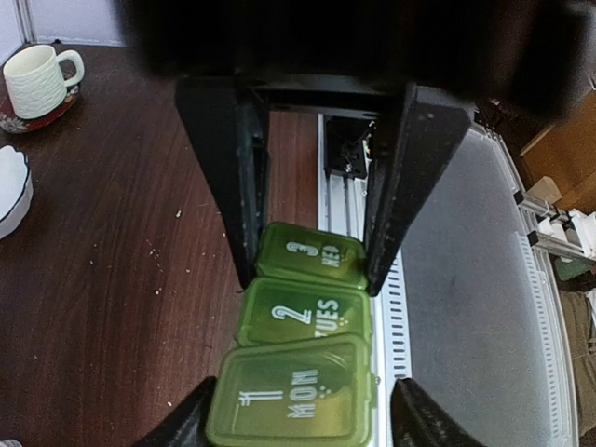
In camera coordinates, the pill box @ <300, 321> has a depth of 90 mm.
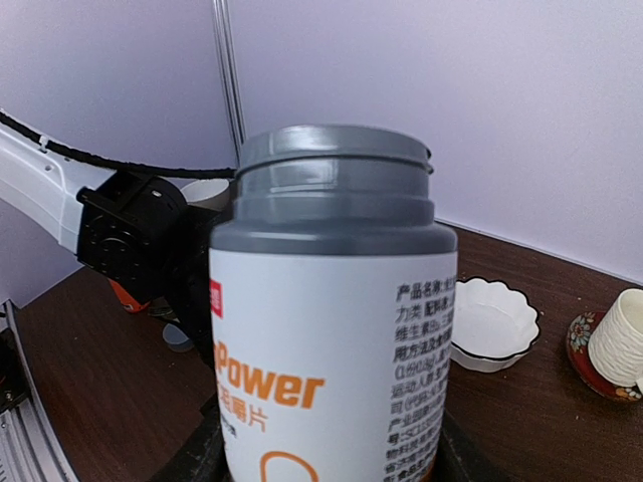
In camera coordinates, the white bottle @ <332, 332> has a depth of 52 mm.
